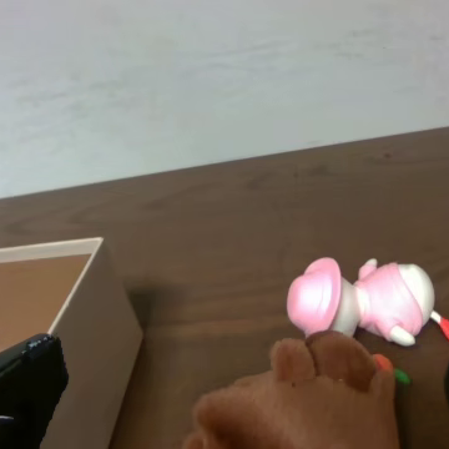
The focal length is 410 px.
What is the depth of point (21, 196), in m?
0.641
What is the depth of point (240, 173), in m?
0.587
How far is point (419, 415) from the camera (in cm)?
25.2
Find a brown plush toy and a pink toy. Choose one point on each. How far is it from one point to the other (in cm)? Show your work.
Brown plush toy: at (312, 404), depth ≈ 18.3 cm
Pink toy: at (384, 304), depth ≈ 28.9 cm
Difference across the image ≈ 7.2 cm
Depth difference = 28.9 - 18.3 = 10.6 cm
Distance = √(difference across the image² + depth difference²) = √(7.2² + 10.6²) = 12.8 cm
